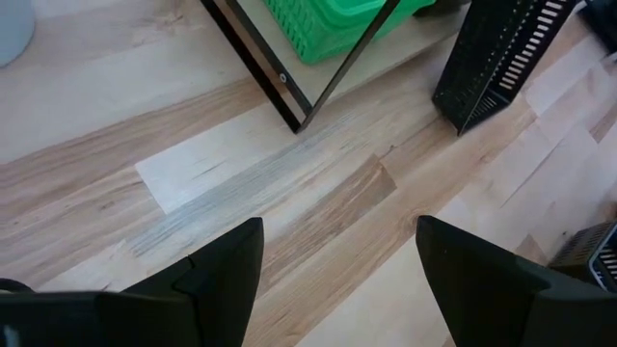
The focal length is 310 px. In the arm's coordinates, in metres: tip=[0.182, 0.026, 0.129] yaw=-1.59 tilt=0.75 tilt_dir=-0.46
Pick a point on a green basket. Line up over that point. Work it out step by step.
Green basket: pixel (324, 24)
Spot straight below the gripper: (254, 257)
Gap right in the picture ~ 0.014 m
Gap up in the picture ~ 0.136 m
Picture right, in the arm's axes = (cos(yaw), sin(yaw)) = (cos(-1.59), sin(-1.59)) = (-0.019, -1.000)
Picture up, in the arm's axes = (-sin(yaw), cos(yaw)) = (1.000, -0.019)
Move = gap right * picture right + gap up * picture up = 0.014 * (-0.019, -1.000) + 0.136 * (1.000, -0.019) = (0.136, -0.017) m
Target = tip + move = (0.182, 0.026) + (0.136, -0.017) = (0.318, 0.009) m
Length of the move = sqrt(0.136**2 + (-0.017)**2) = 0.137 m
Already lined up (within 0.02 m)? 0.137 >= 0.02, so no
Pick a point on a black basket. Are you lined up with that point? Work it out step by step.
Black basket: pixel (511, 28)
Spot straight below the gripper: (254, 257)
Gap right in the picture ~ 0.183 m
Gap up in the picture ~ 0.185 m
Picture right, in the arm's axes = (cos(yaw), sin(yaw)) = (cos(-1.59), sin(-1.59)) = (-0.019, -1.000)
Picture up, in the arm's axes = (-sin(yaw), cos(yaw)) = (1.000, -0.019)
Move = gap right * picture right + gap up * picture up = 0.183 * (-0.019, -1.000) + 0.185 * (1.000, -0.019) = (0.182, -0.187) m
Target = tip + move = (0.182, 0.026) + (0.182, -0.187) = (0.364, -0.161) m
Length of the move = sqrt(0.182**2 + (-0.187)**2) = 0.261 m
Lined up (within 0.02 m)? 0.261 >= 0.02, so no
